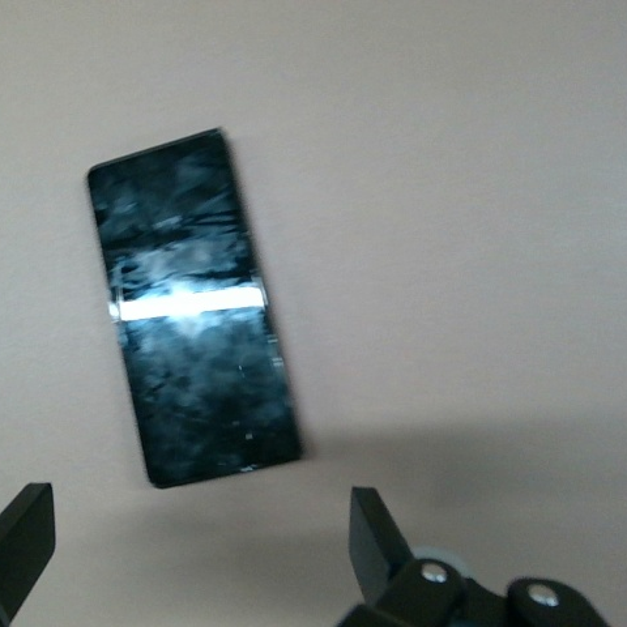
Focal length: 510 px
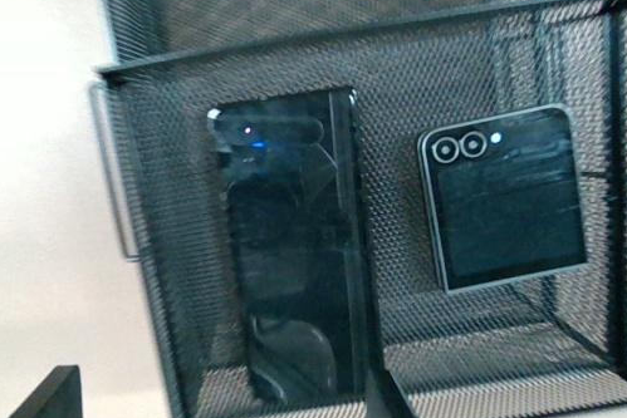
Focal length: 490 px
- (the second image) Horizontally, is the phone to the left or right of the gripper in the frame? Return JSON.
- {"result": "right"}
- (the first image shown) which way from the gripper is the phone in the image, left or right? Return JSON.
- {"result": "left"}
